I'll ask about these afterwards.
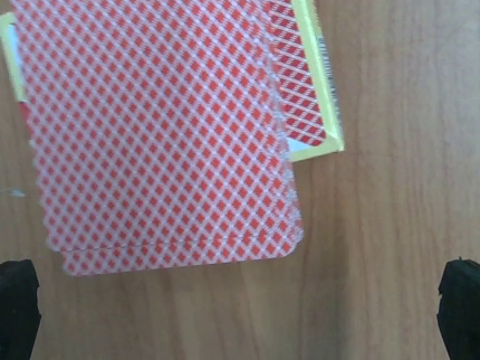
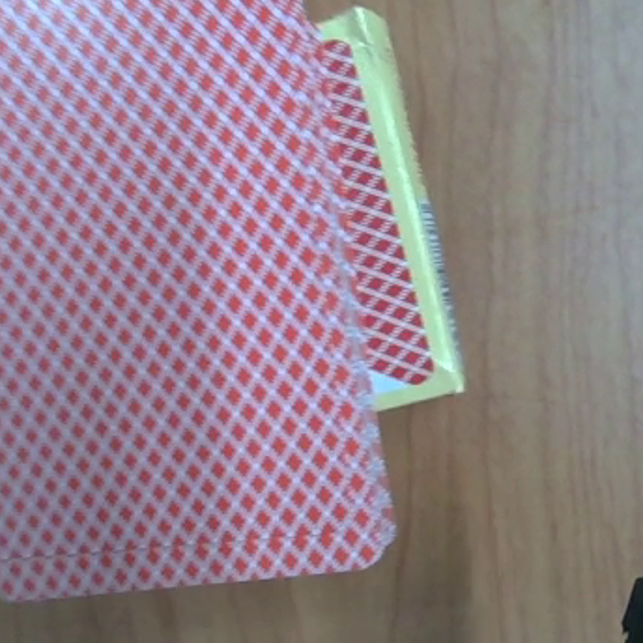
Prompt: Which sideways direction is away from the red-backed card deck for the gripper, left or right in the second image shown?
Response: Right.

